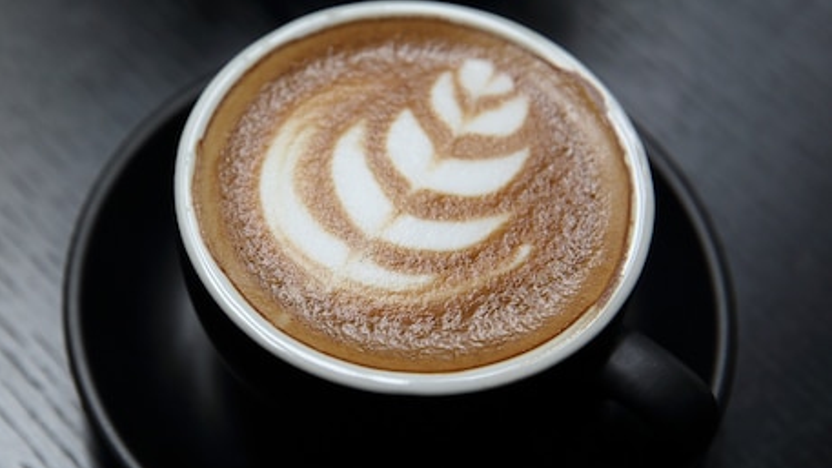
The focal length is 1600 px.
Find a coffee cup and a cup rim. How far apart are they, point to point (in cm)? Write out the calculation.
Coffee cup: pixel (426, 226), depth ≈ 33.8 cm
Cup rim: pixel (399, 376), depth ≈ 31.4 cm
Gap across the image ≈ 3.1 cm
Depth gap = 33.8 - 31.4 = 2.4 cm
Total distance = √(gap across the image² + depth gap²) = √(3.1² + 2.4²) = 3.9 cm
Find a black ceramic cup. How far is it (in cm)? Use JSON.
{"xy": [470, 397], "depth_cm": 31.3}
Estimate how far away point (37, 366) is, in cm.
37.9
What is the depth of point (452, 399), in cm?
31.3
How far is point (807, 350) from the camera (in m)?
0.372
